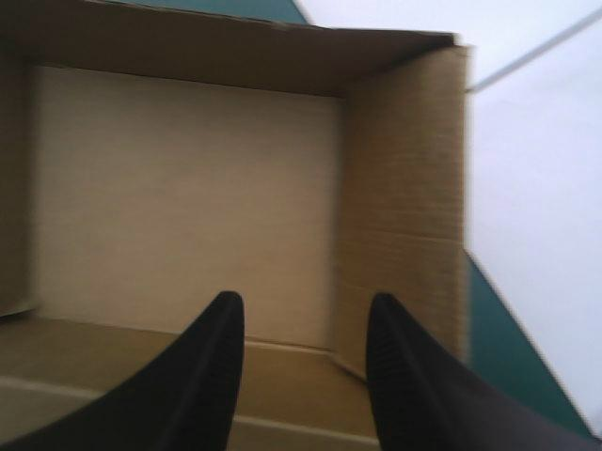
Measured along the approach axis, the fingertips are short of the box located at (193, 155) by 21.5 cm.
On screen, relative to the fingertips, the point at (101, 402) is lower.
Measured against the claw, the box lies left.
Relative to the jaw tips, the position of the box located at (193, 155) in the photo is higher.
